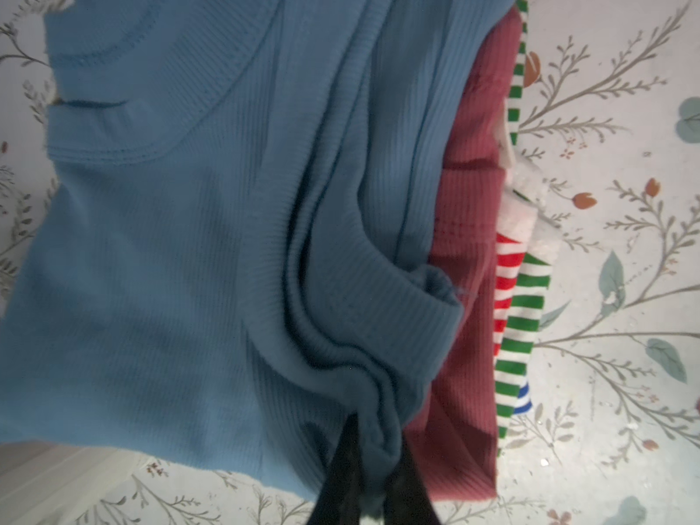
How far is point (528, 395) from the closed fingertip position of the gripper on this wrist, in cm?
9.6

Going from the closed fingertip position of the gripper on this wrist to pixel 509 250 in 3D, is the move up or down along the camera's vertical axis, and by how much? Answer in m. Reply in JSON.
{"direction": "up", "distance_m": 0.054}

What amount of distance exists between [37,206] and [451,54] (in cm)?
29.9

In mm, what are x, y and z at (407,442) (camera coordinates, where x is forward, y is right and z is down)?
(79, 16, 46)

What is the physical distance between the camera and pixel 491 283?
0.311 ft

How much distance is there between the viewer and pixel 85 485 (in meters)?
0.170

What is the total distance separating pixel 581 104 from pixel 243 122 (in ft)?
0.484

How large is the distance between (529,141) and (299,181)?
116 millimetres

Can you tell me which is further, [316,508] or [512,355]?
[512,355]

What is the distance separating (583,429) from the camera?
13.8 centimetres

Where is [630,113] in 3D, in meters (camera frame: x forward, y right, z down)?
(0.123, 0.127, -0.063)

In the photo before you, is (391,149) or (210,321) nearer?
(391,149)

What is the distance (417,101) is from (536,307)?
90 mm

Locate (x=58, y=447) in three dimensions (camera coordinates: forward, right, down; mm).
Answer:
(161, -147, 88)

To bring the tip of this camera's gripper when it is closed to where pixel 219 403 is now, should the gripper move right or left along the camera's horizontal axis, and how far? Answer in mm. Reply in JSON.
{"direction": "left", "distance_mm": 54}

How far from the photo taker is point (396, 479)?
68 mm

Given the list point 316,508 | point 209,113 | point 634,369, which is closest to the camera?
point 316,508

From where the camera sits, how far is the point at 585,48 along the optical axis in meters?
0.126

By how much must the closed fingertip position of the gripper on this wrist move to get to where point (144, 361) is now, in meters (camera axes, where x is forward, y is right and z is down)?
(0.019, -0.082, -0.016)

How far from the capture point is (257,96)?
0.099 meters

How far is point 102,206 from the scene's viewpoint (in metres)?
0.119

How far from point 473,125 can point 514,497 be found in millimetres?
176

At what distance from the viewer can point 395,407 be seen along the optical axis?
7.8 cm

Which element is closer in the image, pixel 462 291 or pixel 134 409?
pixel 462 291

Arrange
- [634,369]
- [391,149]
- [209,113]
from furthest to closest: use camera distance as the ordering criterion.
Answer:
1. [634,369]
2. [209,113]
3. [391,149]

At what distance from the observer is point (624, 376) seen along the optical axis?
0.431 feet

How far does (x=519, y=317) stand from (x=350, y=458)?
0.284 ft
